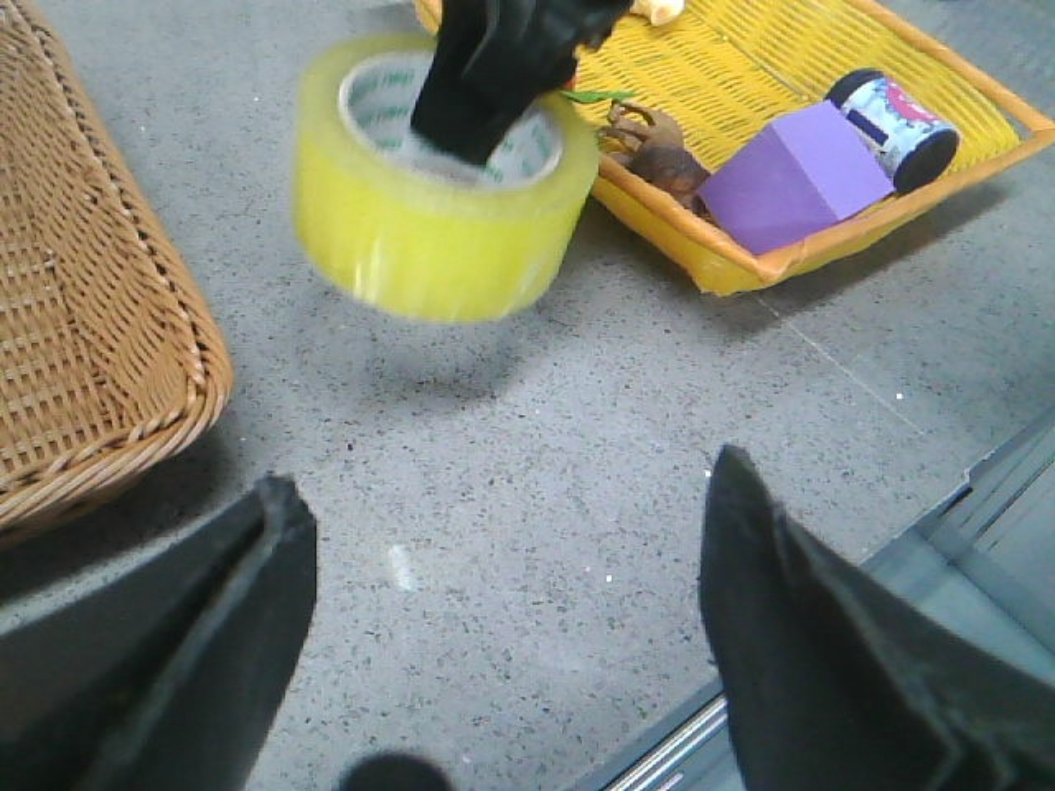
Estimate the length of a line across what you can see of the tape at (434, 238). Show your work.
Real size ≈ 9.9 cm
Edge pixels: (298, 131), (570, 238)
Apparent size = sqrt((570 - 298)^2 + (238 - 131)^2) = 292 px
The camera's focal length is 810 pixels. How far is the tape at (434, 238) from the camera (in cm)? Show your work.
Distance = focal length * real size / apparent size = 810 * 9.9 / 292 = 27.5 cm
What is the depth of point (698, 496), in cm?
34.6
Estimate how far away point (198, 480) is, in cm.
32.4
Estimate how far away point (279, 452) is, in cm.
33.8
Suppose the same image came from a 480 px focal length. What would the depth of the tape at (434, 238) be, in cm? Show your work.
Distance = focal length * real size / apparent size = 480 * 9.9 / 292 = 16.3 cm
